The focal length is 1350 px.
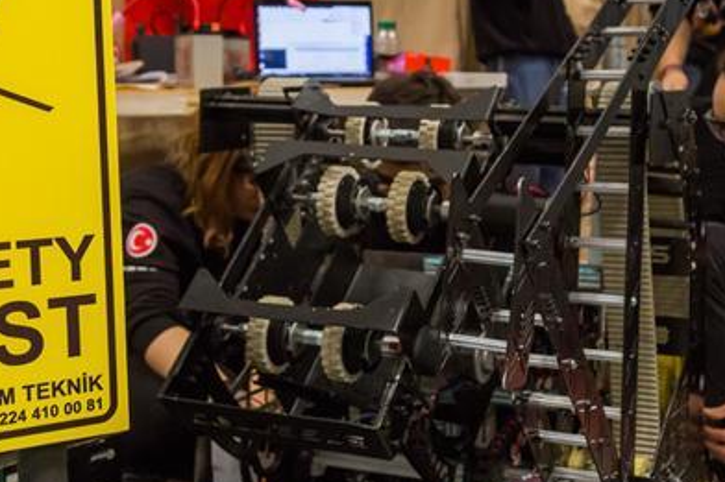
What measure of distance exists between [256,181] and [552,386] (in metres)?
0.55

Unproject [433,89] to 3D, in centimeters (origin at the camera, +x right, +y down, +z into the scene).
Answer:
(13, -28, 245)

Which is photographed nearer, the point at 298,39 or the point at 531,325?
the point at 531,325

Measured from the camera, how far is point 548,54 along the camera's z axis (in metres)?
5.31

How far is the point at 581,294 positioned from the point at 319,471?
0.64 metres

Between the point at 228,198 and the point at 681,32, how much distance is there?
52.1 inches

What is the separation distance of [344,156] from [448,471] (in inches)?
19.1

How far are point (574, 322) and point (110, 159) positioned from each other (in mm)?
767

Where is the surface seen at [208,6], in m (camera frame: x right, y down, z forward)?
(-0.65, -1.00, 5.73)

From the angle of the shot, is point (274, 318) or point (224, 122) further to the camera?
point (224, 122)

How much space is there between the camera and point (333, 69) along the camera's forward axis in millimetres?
5544

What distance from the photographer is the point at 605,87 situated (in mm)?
2370

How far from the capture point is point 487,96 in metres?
1.98

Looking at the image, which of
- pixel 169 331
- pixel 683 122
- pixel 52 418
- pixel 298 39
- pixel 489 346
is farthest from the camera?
pixel 298 39

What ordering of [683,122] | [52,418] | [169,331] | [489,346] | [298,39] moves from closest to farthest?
[52,418] → [489,346] → [683,122] → [169,331] → [298,39]

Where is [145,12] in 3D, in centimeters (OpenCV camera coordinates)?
(-90, -95, 561)

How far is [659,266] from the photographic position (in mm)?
2228

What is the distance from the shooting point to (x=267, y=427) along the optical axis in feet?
6.16

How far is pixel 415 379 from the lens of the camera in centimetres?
180

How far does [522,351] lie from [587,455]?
1.23 feet

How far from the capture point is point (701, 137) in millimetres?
3230

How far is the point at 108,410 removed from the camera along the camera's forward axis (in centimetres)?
145

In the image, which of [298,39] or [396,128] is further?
[298,39]
